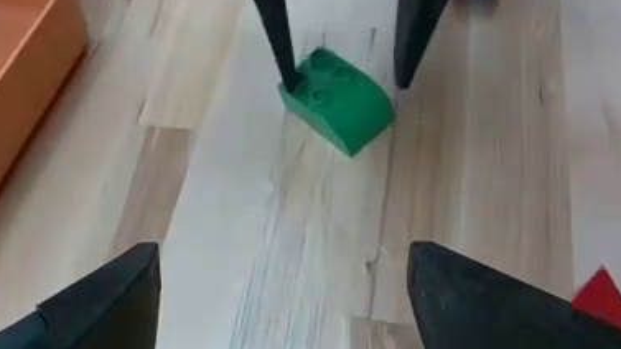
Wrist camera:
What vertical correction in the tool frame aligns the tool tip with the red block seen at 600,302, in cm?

Down: 5.1 centimeters.

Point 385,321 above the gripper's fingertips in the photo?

No.

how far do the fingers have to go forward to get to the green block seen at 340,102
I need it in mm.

154 millimeters.

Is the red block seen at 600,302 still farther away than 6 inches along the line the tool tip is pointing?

No.

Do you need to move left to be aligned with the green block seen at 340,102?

No.

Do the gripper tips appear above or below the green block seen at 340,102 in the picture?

Below.

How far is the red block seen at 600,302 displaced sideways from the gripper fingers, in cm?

Right: 12.0 centimeters.

